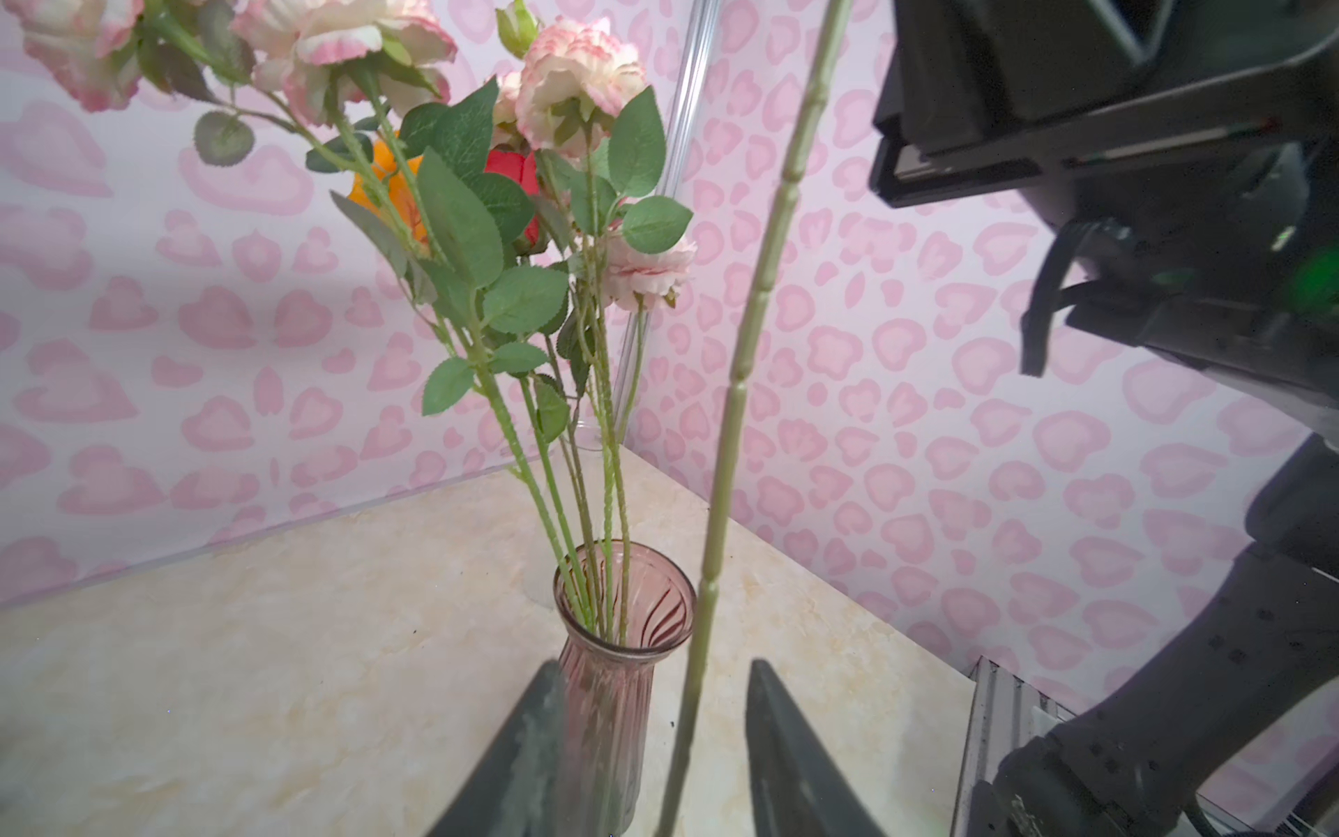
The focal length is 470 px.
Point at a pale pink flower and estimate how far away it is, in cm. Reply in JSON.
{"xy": [583, 65], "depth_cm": 24.7}
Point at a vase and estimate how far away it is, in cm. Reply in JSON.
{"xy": [607, 669], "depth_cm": 29.4}
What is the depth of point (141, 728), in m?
0.362
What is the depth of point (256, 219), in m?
0.473
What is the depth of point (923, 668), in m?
0.623
